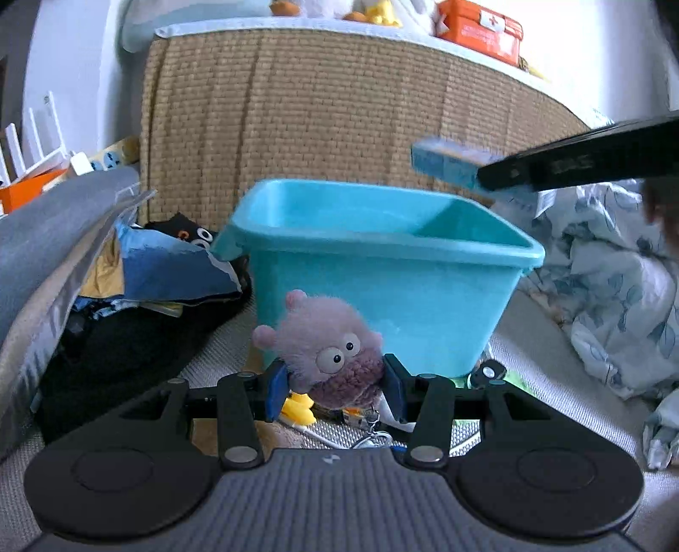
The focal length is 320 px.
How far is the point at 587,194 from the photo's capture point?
0.323 m

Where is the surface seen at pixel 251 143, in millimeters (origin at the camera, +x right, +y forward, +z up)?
(-144, 478, 218)

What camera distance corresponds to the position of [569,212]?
0.343 m

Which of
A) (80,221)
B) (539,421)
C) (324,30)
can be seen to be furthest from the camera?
(324,30)

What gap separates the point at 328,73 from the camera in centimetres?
45.4

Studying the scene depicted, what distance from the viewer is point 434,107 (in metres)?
0.498

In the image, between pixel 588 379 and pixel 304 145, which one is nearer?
pixel 588 379

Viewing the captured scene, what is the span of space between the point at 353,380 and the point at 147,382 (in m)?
0.197

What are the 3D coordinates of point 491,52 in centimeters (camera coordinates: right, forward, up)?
(32.3, 49.3, 47.4)

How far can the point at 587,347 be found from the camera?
299 millimetres

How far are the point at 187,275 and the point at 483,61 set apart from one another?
2.077ft

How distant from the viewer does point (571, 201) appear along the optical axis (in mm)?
337

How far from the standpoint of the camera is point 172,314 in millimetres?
313

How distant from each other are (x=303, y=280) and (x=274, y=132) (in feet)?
1.173

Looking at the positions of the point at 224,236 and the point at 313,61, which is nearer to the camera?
the point at 224,236

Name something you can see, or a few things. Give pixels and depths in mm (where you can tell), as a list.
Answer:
- fluffy purple plush toy (326, 347): 139 mm
- box (446, 162): 221 mm
- crumpled floral blanket (615, 288)
- yellow duck toy (299, 409): 233 mm
- turquoise plastic tub (382, 271): 226 mm

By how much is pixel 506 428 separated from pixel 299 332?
10.1cm

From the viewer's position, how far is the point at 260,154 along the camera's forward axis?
0.487 metres
